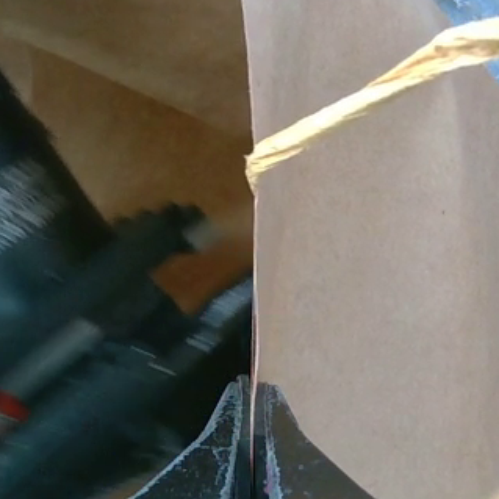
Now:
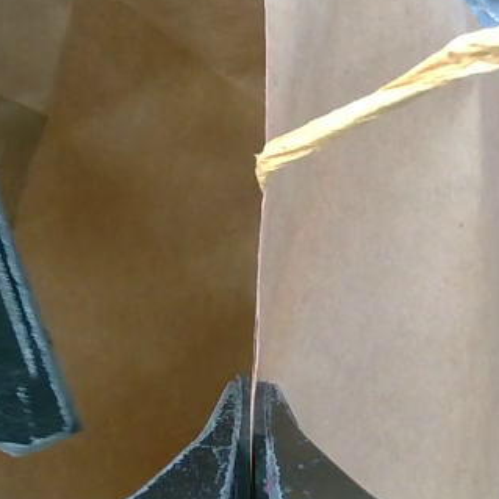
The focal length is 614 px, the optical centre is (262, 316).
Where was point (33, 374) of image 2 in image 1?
moved
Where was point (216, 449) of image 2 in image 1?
on the gripper
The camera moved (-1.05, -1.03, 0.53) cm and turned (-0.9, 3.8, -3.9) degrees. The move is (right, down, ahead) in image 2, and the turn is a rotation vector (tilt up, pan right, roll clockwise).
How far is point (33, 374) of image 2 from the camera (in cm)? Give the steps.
Match in image 1: it moved, so can't triangulate
Depth by eye ≈ 11.0 cm
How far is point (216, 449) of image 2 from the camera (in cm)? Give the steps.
Match in image 1: it moves with the camera, so can't triangulate
Depth by eye ≈ 10.3 cm
